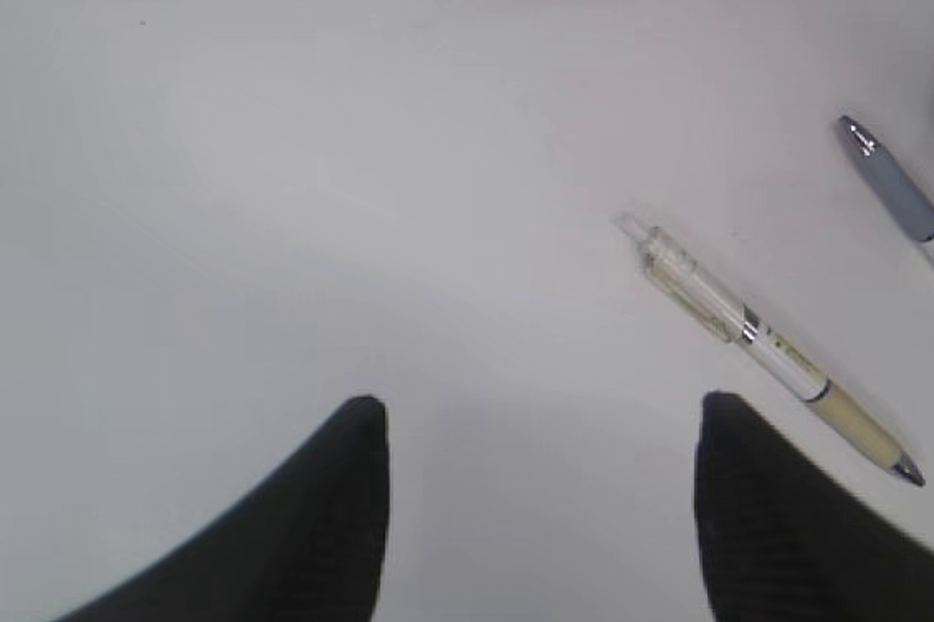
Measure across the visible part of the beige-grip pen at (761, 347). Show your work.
Real size ≈ 15.0 cm
Opposite edges: (616, 220), (918, 485)
Size in pixels = √((918 − 616)² + (485 − 220)²) = 402 px
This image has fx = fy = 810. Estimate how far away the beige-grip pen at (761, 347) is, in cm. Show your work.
Depth = focal length × real size ÷ size in pixels = 810 × 15.0 ÷ 402 = 30.2 cm
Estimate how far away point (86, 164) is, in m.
0.27
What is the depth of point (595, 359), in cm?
29.3
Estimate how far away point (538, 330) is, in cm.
28.9
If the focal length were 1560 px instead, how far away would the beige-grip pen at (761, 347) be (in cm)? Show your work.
Depth = focal length × real size ÷ size in pixels = 1560 × 15.0 ÷ 402 = 58.2 cm
